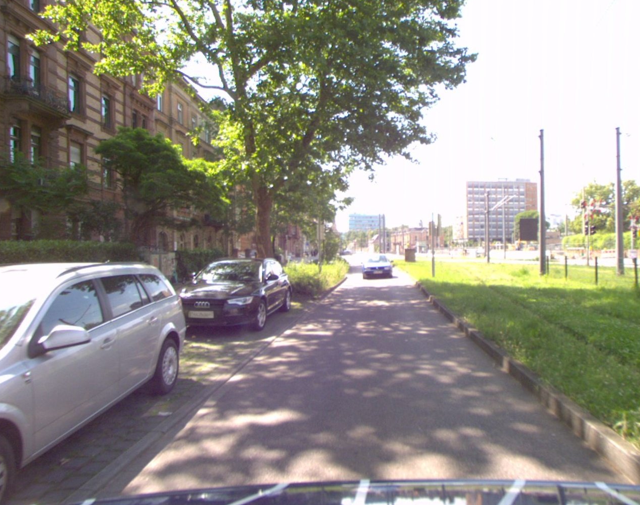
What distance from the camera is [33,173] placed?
1885 cm

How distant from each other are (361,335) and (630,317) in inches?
224

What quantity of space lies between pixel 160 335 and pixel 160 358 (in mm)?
265

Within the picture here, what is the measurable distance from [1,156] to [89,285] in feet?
66.2

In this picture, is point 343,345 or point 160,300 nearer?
point 160,300

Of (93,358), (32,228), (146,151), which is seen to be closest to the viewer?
(93,358)

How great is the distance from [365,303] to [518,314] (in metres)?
6.07

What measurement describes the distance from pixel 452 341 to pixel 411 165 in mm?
9847

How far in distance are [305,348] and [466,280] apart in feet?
47.3

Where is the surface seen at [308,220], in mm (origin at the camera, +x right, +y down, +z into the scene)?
(-804, -3597, 52339)

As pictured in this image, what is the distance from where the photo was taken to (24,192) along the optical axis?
20832 mm

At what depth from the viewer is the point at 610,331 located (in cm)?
781

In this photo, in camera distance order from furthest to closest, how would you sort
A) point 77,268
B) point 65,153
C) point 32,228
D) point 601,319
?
point 65,153, point 32,228, point 77,268, point 601,319

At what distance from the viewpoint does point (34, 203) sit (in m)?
18.7

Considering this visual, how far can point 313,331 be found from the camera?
10.1 m

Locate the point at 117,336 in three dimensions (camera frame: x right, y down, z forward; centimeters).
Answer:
(-182, 77, 444)

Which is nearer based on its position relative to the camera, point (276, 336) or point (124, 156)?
point (276, 336)

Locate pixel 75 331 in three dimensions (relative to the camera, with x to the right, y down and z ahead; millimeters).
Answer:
(-1964, 645, 3989)

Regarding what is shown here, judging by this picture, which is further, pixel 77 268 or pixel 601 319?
pixel 77 268

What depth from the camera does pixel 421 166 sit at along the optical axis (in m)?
16.5

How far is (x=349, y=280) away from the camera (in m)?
27.0

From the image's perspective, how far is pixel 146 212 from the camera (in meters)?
22.2

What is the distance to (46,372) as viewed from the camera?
3.29 m
